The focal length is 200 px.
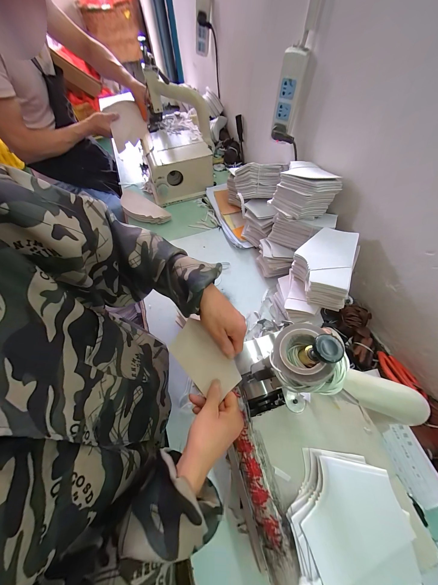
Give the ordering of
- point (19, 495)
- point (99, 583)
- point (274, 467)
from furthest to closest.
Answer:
point (274, 467) > point (99, 583) > point (19, 495)

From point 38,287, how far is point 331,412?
0.45 metres

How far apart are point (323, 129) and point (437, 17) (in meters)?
0.21

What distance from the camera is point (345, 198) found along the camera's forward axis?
1.528 ft

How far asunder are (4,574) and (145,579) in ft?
0.44

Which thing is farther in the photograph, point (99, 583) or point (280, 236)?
point (280, 236)

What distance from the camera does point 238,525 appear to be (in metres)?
0.38

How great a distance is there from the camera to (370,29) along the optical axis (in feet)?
1.17

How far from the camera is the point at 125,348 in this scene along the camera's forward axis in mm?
345

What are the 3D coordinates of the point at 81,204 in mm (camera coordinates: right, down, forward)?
(-182, -117, 267)

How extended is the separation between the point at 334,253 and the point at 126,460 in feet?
1.60

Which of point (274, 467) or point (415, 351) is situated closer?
point (274, 467)

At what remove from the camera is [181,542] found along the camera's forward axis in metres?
0.21

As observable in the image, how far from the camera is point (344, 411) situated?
332 mm

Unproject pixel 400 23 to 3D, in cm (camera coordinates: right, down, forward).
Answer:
(32.4, -48.0, 35.9)

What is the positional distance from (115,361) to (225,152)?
3.047 ft

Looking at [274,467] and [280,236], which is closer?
[274,467]

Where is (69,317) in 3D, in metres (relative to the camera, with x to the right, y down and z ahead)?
(-0.193, 0.032, 0.260)

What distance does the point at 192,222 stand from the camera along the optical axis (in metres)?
0.74

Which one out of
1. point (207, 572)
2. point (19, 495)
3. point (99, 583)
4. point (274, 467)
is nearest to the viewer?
point (19, 495)

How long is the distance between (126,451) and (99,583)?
10.4 cm

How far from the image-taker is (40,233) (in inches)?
8.53

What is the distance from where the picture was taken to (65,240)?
0.763 feet
